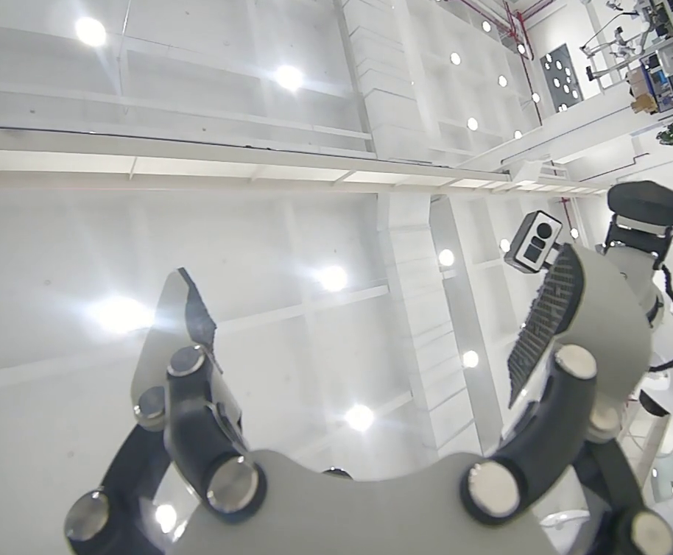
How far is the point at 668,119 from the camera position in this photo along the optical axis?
410.2 cm

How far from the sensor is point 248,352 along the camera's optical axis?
322.8 cm

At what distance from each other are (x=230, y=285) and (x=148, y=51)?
7.320 ft

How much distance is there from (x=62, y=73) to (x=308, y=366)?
3.28m

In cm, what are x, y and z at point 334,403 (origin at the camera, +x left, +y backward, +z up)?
(-0.5, -359.8, -124.1)

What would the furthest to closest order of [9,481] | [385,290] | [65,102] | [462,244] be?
[462,244] → [385,290] → [65,102] → [9,481]

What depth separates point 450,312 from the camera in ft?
15.86

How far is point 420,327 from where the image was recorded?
4138 millimetres

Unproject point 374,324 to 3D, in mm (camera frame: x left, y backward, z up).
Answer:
(-453, -3990, -508)

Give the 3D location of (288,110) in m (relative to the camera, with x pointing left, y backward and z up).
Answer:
(0.506, -3.707, 1.820)

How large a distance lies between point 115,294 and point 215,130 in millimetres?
1695

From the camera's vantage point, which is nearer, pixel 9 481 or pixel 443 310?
pixel 9 481

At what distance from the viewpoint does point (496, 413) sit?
4.55 m

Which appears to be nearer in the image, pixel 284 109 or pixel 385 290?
pixel 284 109

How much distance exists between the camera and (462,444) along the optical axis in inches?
168.71

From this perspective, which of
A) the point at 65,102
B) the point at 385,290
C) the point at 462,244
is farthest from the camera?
the point at 462,244

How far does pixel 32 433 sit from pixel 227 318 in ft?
5.11

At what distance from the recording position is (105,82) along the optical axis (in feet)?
9.28

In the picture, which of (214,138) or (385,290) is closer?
(214,138)

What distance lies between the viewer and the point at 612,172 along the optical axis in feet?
18.54

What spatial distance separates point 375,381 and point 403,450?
86.0 cm

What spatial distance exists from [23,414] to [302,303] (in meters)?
2.28

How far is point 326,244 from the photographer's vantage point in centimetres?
380.1
